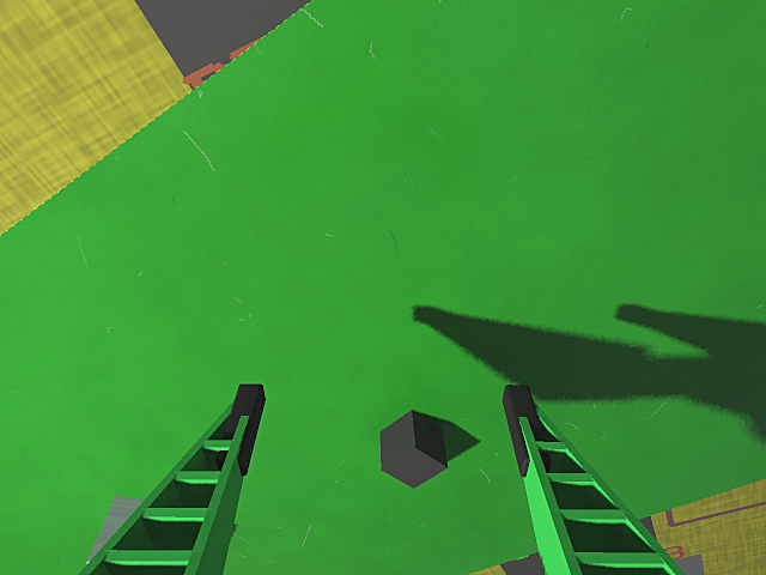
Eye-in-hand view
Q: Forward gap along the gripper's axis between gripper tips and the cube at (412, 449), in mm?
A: 42 mm
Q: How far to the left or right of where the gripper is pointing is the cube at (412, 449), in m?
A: 0.012 m to the right
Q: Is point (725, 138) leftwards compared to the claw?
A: No
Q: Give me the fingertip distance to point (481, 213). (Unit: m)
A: 0.074 m
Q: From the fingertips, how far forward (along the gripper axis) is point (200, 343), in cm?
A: 5.9 cm
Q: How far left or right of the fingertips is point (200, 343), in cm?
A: 7.5 cm to the left
